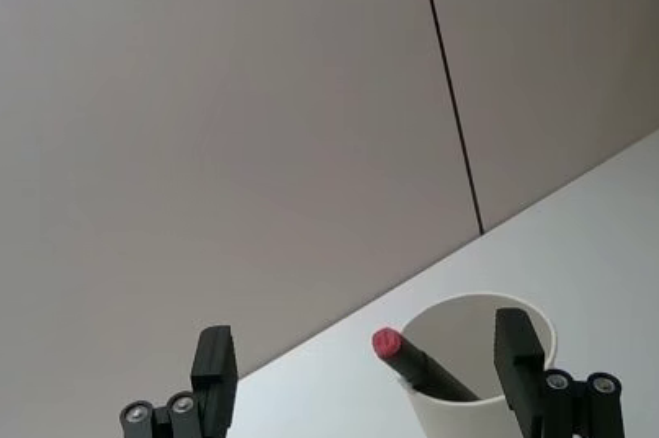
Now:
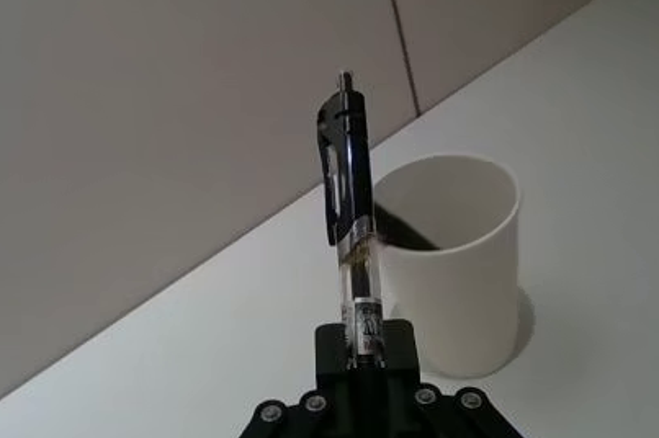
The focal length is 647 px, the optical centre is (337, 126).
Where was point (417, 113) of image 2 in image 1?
[480, 231]
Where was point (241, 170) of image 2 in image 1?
[296, 283]
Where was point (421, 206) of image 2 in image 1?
[456, 345]
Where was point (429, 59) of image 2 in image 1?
[492, 179]
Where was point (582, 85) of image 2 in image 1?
[654, 213]
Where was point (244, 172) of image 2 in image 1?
[299, 285]
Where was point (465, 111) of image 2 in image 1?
[528, 234]
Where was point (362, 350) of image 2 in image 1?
out of view
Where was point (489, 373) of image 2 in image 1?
out of view
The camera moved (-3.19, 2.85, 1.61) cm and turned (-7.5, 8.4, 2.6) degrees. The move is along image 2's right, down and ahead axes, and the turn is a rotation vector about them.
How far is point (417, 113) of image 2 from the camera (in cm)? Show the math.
Match in image 1: (480, 231)
Lens distortion: small
Without the rotation = (480, 231) rotated by (7.5, -8.4, -2.6) degrees = (384, 140)
Disparity in x = 384 - 417 = -33 px
Pixels from centre = 384 - 337 = 47 px
Depth = (focal length × move right - pixels from centre × move ahead) / disparity = (647 × (-3.19) - 47 × 1.61) / (-33) = (-2063.93 - 75.67) / (-33) = -2139.6 / (-33) = 64.8 cm
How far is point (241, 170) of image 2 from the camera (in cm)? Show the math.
Match in image 1: (296, 283)
Lens distortion: small
Without the rotation = (296, 283) rotated by (7.5, -8.4, -2.6) degrees = (206, 201)
Disparity in x = 206 - 241 = -35 px
Pixels from centre = 206 - 337 = -131 px
Depth = (focal length × move right - pixels from centre × move ahead) / disparity = (647 × (-3.19) - (-131) × 1.61) / (-35) = (-2063.93 - (-210.91)) / (-35) = -1853.02 / (-35) = 52.9 cm
